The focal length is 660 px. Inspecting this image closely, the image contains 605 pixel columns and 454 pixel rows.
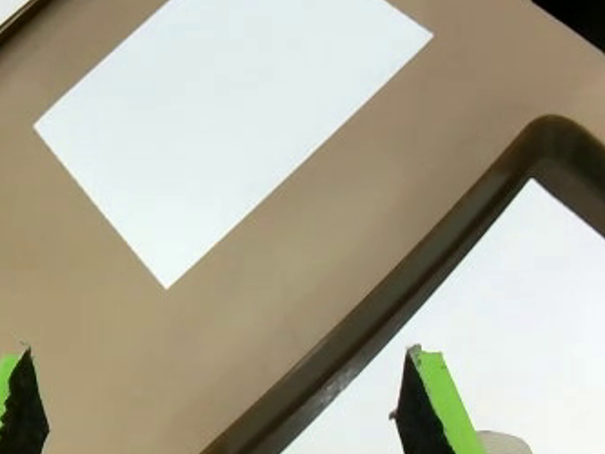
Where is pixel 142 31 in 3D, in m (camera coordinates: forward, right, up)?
(0.565, -0.144, 0.178)

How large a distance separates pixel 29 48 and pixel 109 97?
119mm

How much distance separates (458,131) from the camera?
49.0 centimetres

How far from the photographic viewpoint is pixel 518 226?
0.455 meters

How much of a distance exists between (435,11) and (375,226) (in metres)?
0.194

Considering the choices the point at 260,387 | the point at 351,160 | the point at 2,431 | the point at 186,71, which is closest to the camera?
the point at 2,431

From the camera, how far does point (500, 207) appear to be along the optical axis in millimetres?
458

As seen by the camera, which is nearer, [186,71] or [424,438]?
[424,438]

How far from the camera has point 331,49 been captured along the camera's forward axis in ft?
1.733

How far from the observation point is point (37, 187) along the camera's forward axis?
53.3cm

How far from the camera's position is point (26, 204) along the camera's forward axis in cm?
53.0

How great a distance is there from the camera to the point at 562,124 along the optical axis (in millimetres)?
449

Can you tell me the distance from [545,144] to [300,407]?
0.256m

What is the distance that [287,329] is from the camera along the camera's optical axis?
465mm

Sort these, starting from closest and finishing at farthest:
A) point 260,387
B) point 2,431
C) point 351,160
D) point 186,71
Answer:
point 2,431 < point 260,387 < point 351,160 < point 186,71

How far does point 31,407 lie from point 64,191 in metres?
0.428

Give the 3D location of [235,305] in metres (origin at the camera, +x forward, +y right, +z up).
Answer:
(0.477, -0.048, -0.058)

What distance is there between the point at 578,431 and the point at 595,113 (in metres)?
0.239

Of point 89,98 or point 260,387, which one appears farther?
point 89,98

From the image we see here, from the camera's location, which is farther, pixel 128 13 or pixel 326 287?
pixel 128 13

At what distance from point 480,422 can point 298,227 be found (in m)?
0.193

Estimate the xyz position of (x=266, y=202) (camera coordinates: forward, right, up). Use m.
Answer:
(0.497, -0.027, 0.018)

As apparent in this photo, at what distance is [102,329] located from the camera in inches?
19.12
